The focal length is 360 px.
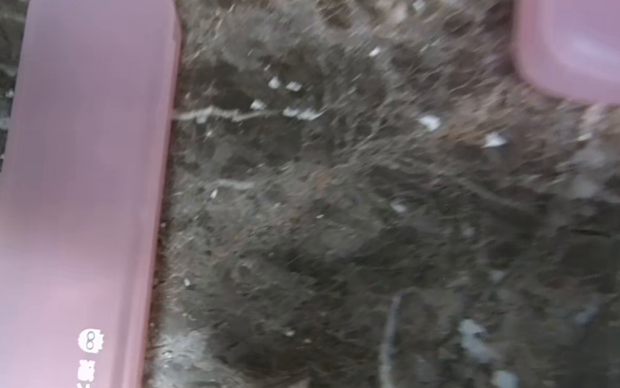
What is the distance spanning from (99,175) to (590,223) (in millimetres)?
215

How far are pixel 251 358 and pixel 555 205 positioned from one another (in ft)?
0.484

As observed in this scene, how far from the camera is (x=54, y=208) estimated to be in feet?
0.460

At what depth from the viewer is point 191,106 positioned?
0.576ft

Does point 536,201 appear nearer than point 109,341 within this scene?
No

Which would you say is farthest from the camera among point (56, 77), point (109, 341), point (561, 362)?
point (561, 362)

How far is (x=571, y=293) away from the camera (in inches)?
7.10

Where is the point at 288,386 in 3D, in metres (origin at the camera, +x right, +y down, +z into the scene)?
(-0.010, 0.081, 0.157)

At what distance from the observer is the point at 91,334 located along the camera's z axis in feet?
0.430

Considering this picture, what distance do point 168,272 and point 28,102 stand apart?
101 mm

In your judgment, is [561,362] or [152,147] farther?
[561,362]

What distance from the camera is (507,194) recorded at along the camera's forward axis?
0.186 meters

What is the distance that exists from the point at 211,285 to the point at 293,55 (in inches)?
4.40

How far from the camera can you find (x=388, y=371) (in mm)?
164

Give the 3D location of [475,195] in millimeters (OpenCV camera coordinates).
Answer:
(71, 2, 184)

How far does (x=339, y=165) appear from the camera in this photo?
179 millimetres

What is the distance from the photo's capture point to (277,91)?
182 millimetres

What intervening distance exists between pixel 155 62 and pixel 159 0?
33 millimetres

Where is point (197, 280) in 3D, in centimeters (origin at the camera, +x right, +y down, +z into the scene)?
(-5.3, 3.8, 16.0)

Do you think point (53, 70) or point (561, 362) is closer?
point (53, 70)

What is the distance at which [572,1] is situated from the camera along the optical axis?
0.169 metres

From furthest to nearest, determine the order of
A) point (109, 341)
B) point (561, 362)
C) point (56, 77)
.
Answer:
1. point (561, 362)
2. point (56, 77)
3. point (109, 341)

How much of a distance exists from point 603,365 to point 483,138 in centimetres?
10.0
